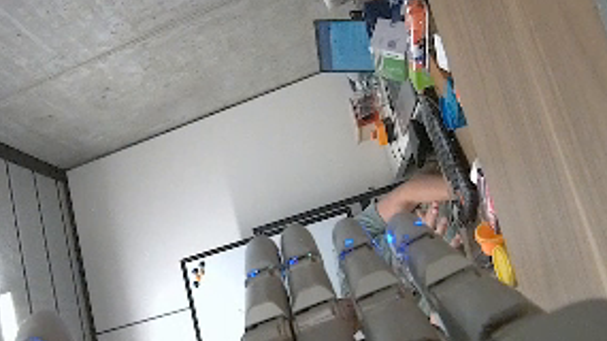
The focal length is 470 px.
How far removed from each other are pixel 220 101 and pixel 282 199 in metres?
0.527

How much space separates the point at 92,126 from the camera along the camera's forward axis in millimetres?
2109

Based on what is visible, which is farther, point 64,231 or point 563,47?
point 64,231

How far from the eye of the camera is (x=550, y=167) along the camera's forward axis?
36.3 cm

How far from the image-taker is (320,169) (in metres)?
2.339

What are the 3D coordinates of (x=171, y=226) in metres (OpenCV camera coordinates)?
(-0.676, 0.261, 2.308)

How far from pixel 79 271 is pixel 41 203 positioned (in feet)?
1.237

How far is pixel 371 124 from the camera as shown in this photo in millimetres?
2068

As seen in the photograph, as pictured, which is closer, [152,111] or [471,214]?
[471,214]

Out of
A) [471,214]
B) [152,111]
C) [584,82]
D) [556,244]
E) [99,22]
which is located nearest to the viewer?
[584,82]

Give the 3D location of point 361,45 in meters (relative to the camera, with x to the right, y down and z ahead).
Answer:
(0.150, -0.321, 1.511)

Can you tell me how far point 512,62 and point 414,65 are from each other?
0.596 m

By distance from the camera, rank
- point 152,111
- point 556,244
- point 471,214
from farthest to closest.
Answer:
point 152,111 > point 471,214 > point 556,244

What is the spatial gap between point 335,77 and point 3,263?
67.04 inches

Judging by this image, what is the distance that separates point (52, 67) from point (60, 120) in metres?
0.377

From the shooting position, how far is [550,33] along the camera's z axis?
328mm

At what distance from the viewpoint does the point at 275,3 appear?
180.7cm

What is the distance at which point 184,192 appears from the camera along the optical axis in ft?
7.689

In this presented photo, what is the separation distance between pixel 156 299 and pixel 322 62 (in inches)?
52.41

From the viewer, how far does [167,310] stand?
2214 mm

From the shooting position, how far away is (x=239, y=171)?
2355 mm

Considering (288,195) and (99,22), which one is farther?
(288,195)

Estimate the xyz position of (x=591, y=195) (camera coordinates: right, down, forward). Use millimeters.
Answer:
(168, 17, 321)
